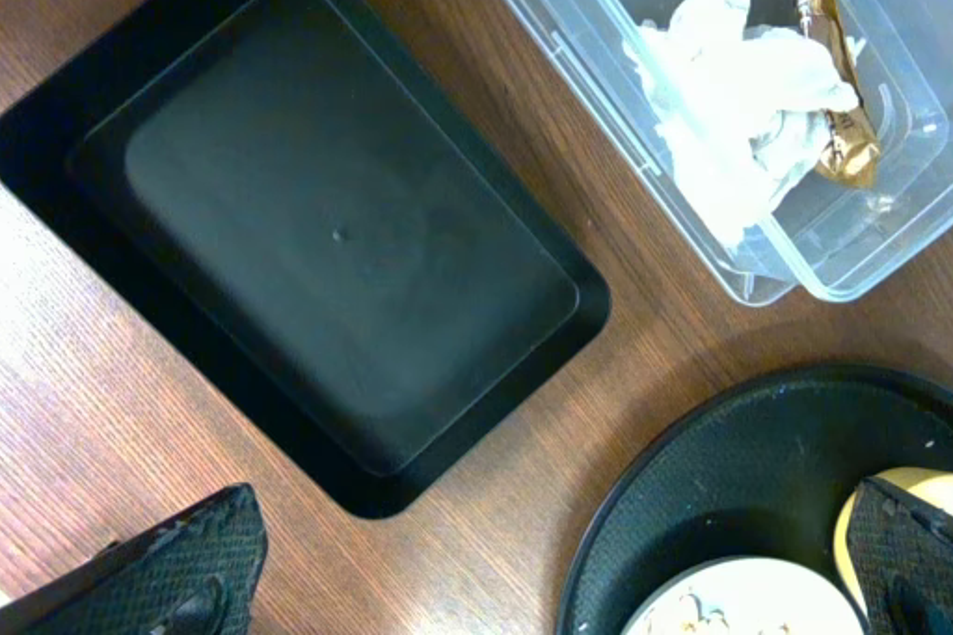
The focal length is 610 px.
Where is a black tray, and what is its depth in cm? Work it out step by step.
Location: (244, 153)
Edges: (121, 22), (487, 429)
Size in pixels = sqrt((487 - 121)**2 + (429 - 22)**2) = 547 px
True size ~ 28.1 cm
Distance from the camera = focal length * true size / size in pixels = 610 * 28.1 / 547 = 31.3 cm
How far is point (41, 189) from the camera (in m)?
0.305
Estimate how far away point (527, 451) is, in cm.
37.6
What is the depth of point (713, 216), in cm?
37.1
